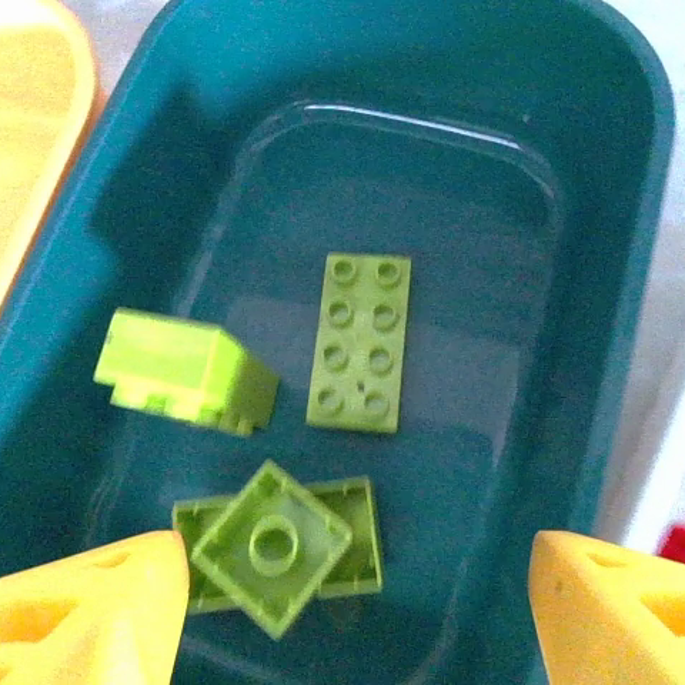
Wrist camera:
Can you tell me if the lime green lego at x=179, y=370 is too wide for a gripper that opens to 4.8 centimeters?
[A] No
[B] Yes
A
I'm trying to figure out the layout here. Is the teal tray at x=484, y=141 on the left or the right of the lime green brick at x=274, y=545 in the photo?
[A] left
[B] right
B
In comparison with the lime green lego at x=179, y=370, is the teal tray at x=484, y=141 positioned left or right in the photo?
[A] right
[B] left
A
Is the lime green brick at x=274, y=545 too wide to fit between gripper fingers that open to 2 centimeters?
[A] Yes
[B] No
A
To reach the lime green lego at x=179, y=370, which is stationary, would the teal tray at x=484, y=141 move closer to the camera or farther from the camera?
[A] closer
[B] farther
A
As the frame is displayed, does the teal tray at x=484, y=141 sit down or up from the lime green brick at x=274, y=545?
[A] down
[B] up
B
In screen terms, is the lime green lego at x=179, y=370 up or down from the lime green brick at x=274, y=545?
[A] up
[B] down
A
